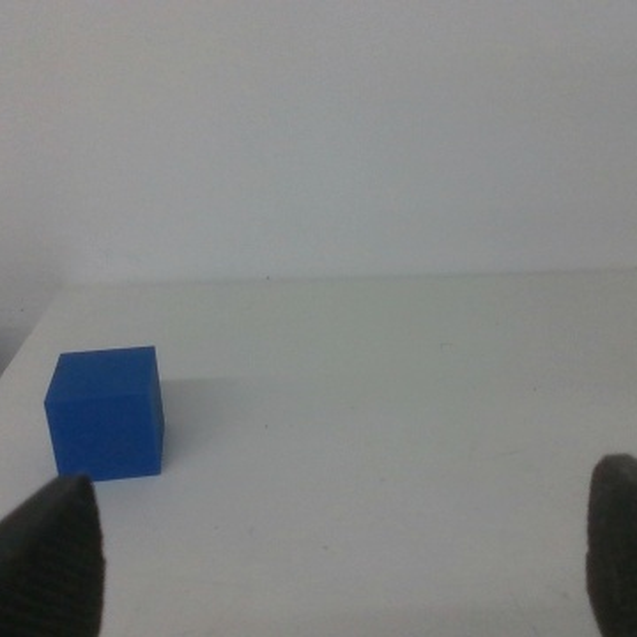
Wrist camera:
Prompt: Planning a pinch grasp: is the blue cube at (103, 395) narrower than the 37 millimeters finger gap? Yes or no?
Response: no

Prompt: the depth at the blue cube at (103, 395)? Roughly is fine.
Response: 16 inches

